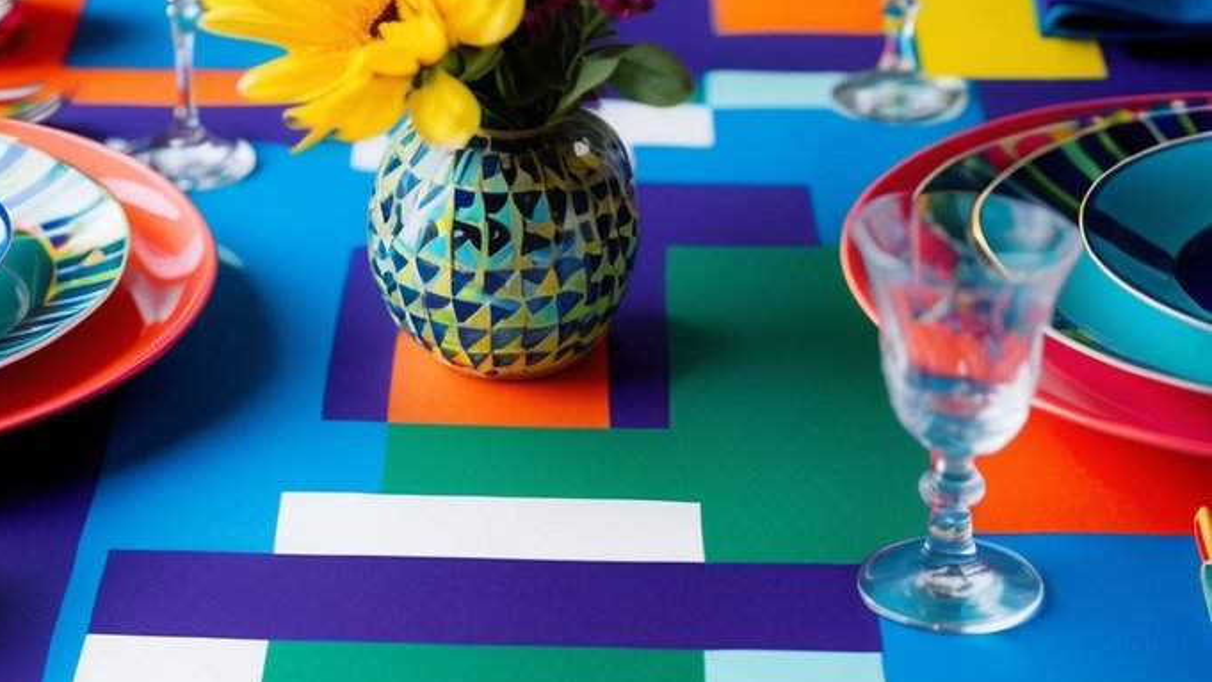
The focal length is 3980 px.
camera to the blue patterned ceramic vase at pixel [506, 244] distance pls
around 1.75 m

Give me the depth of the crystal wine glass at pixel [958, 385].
around 1.59 m

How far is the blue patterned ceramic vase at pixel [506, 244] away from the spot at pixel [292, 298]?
around 0.15 m

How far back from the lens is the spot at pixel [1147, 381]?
around 1.74 m

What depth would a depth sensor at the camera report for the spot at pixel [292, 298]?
around 1.86 m

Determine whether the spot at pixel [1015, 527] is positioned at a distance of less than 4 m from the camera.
yep

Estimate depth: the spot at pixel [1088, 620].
around 1.65 m

